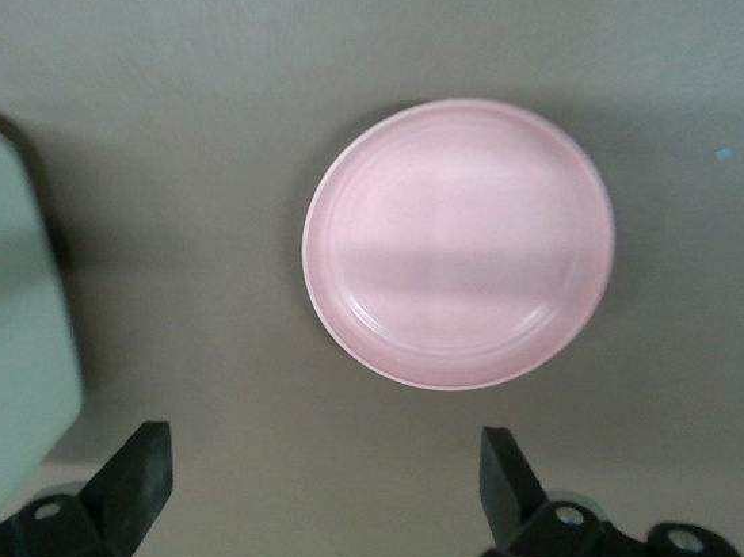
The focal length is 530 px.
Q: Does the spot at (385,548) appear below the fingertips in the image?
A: Yes.
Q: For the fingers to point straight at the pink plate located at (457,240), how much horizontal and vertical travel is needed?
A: Correction is 76 mm right and 56 mm up.
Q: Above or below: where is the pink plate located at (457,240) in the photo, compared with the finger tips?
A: The pink plate located at (457,240) appears above the finger tips in the photo.
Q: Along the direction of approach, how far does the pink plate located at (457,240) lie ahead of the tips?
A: 202 mm along the approach axis.
